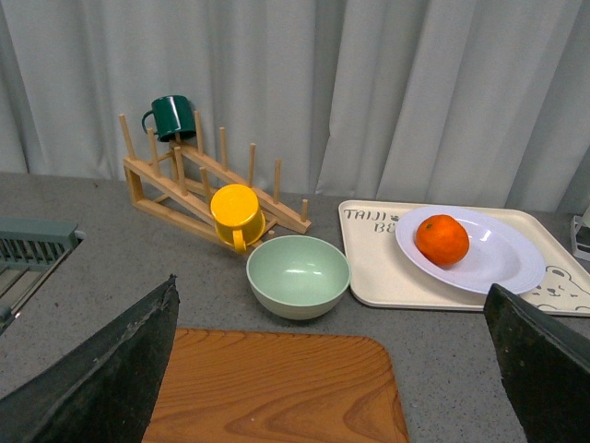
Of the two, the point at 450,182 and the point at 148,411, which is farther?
the point at 450,182

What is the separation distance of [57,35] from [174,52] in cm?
19.5

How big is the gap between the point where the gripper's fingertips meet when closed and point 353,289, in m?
0.430

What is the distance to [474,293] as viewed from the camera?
54.0 centimetres

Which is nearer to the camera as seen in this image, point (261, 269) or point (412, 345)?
point (412, 345)

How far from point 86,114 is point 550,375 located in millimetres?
812

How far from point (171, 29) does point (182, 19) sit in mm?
27

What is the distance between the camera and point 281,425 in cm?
35.3

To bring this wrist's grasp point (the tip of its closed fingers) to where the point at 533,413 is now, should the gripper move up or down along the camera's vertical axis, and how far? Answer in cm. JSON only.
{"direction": "down", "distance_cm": 2.3}

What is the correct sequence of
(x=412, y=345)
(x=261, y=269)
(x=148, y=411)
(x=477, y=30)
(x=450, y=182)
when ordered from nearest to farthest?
1. (x=148, y=411)
2. (x=412, y=345)
3. (x=261, y=269)
4. (x=477, y=30)
5. (x=450, y=182)

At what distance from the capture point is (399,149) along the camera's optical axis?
2.247 feet

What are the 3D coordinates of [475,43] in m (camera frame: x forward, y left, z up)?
(0.599, -0.297, 0.301)

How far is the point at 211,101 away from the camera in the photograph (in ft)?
2.207

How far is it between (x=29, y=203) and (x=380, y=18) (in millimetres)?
702

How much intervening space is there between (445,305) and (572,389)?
0.471 metres

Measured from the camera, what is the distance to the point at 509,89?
63.2 centimetres

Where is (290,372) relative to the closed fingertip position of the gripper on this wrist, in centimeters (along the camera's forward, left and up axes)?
(30.1, 1.4, -14.1)

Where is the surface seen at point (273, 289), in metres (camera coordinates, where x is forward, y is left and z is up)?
(0.514, 0.030, -0.087)

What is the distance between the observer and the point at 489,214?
746 millimetres

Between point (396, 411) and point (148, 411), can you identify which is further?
point (396, 411)

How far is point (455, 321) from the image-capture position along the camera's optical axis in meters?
0.494

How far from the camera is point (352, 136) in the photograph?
26.77 inches

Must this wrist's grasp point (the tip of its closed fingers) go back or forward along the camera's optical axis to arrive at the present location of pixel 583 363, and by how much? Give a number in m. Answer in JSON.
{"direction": "back", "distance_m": 0.033}

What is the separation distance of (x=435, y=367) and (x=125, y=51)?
0.690 m

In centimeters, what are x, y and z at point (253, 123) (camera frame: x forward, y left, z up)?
(68.7, 7.6, 19.4)

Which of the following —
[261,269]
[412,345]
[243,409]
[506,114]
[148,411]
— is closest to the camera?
[148,411]

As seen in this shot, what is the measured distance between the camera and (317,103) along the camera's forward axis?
0.672 m
